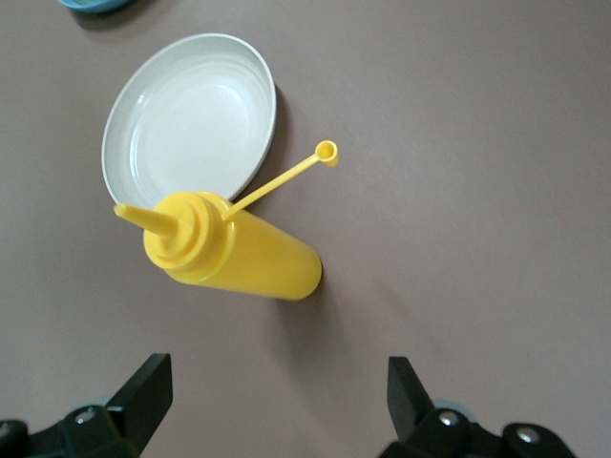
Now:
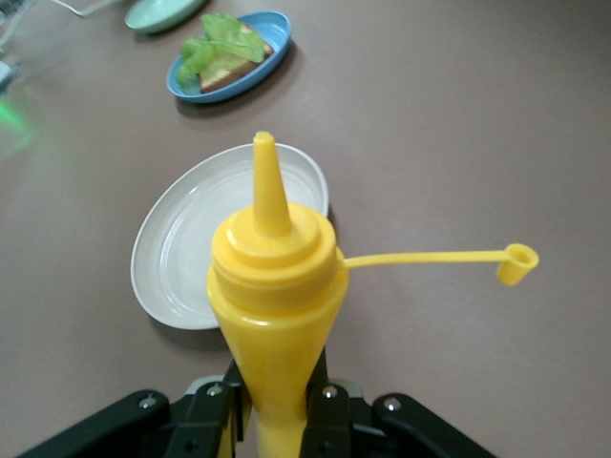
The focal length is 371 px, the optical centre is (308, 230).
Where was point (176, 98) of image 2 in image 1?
[72, 13]
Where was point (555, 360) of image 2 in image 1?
[481, 153]
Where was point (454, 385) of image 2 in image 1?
[413, 195]
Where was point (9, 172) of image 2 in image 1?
out of view
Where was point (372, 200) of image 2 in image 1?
[311, 67]
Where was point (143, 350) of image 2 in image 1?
hidden
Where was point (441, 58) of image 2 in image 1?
out of view
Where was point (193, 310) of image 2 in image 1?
hidden
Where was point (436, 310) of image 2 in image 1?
[387, 144]
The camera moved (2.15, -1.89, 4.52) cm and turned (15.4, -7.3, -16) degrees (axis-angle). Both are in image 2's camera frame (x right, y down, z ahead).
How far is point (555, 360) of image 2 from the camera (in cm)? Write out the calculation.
Match in image 1: (481, 153)
Lens distortion: small
Corrected for the turn = (481, 153) rotated by (-15.4, 7.3, 16) degrees = (543, 312)
Disparity in y = 312 - 360 = -48 px
Pixels from centre = 312 - 230 = 82 px
Depth = (focal length × move down - pixels from centre × move ahead) / disparity = (371 × (-1.89) - 82 × 4.52) / (-48) = (-701.19 - 370.64) / (-48) = -1071.83 / (-48) = 22.3 cm
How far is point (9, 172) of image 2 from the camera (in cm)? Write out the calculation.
Match in image 1: out of view, so can't triangulate
Depth ≈ 61.4 cm
